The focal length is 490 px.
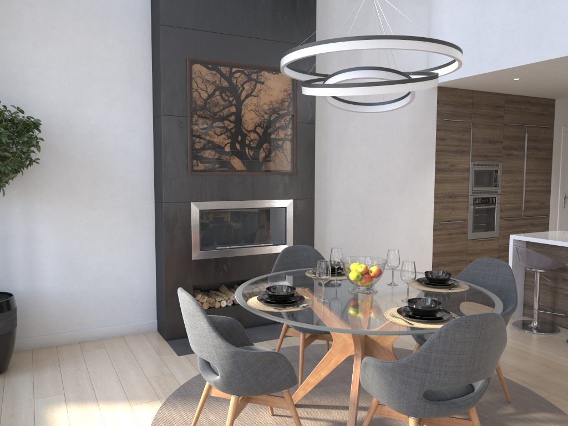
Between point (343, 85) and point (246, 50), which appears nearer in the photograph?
point (343, 85)

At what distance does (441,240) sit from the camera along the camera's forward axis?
6143 mm

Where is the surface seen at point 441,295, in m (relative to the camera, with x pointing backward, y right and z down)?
(-2.80, 0.89, 0.47)

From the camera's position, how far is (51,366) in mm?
3717

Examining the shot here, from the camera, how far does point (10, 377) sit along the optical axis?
3.52 meters

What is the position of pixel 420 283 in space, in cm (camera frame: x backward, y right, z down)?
(-301, 83, 43)

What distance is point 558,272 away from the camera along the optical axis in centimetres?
469

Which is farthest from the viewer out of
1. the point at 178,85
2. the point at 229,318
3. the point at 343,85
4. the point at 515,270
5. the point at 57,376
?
the point at 515,270

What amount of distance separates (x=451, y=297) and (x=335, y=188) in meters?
2.72

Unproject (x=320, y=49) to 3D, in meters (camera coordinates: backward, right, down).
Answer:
(-2.39, 0.18, -0.79)

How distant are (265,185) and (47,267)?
199cm

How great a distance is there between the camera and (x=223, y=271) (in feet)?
14.7

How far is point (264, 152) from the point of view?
4.56 meters

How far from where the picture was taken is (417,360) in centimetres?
204

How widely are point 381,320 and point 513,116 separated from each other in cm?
531

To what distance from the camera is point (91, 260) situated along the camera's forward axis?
425cm

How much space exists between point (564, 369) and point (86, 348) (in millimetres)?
3772

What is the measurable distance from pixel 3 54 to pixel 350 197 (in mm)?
3505

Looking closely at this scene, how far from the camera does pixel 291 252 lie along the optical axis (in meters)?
3.82

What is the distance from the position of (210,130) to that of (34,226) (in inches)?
65.0

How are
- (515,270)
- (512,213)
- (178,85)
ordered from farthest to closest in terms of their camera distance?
(512,213)
(515,270)
(178,85)

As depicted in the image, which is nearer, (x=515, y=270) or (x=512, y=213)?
(x=515, y=270)

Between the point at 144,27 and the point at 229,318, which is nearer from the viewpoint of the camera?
the point at 229,318
